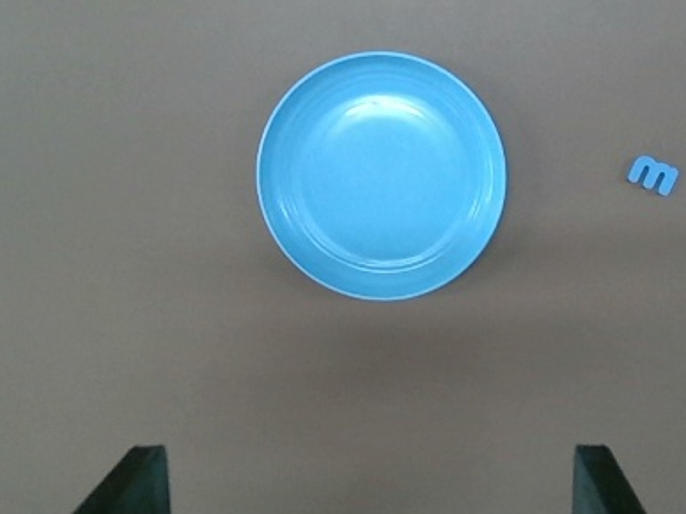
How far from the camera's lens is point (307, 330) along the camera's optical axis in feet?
1.976

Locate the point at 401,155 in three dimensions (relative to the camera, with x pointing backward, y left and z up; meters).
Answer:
(-0.549, -0.048, 0.082)

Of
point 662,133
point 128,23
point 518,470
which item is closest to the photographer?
point 662,133

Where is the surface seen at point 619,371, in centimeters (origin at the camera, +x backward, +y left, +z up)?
(-57.2, -23.5, -9.8)

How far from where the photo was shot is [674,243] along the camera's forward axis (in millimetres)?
540

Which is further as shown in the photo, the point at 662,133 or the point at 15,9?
the point at 15,9

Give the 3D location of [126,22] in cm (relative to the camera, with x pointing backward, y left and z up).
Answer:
(-56.4, 17.5, 19.1)

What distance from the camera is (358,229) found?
565mm

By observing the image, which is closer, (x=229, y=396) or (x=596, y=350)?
(x=596, y=350)

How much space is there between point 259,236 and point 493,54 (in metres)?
0.245

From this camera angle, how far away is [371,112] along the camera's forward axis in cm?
54.4

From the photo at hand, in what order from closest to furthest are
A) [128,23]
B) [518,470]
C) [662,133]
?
[662,133]
[128,23]
[518,470]

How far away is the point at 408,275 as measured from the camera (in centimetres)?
55.8

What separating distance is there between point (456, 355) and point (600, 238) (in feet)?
0.512

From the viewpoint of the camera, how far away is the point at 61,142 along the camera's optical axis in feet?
1.953

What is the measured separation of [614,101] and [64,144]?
0.455 meters

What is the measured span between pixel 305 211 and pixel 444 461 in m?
0.251

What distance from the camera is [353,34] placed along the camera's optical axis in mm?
540

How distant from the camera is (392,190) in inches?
21.86

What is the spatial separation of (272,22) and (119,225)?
216 millimetres

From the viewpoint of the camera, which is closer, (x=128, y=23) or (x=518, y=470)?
(x=128, y=23)

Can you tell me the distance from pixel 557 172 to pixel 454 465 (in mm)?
271

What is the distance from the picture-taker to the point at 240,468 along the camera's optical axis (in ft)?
2.104
